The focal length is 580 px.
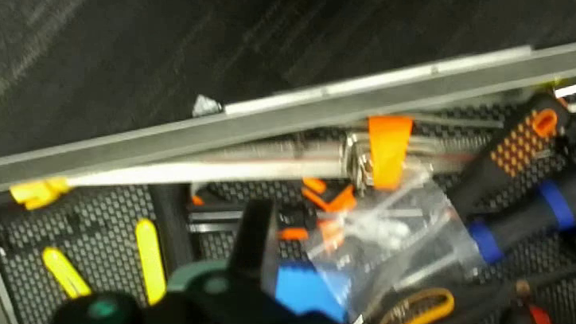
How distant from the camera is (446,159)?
403 millimetres

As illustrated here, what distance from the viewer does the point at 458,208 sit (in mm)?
397

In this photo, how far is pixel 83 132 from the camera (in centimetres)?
116.9

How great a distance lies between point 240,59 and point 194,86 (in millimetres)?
102

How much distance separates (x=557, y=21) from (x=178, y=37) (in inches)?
28.16

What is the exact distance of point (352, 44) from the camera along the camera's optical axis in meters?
1.105

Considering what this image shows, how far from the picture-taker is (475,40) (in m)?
1.091

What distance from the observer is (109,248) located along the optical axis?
43.2cm

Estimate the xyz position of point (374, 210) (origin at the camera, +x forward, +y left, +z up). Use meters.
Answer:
(0.401, -0.061, -0.034)

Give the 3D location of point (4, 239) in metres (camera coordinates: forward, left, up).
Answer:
(0.432, 0.197, -0.055)

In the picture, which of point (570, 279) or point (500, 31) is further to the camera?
point (500, 31)

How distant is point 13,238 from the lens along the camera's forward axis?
1.417 ft

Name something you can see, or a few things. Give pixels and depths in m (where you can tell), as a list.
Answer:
- clear plastic bag (391, 234)
- blue block (307, 290): 0.401 m

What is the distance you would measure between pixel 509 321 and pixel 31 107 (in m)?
1.017

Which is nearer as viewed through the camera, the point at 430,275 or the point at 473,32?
the point at 430,275

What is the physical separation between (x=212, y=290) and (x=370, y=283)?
0.307 metres

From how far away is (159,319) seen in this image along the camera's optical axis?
113mm

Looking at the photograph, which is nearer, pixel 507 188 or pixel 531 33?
pixel 507 188
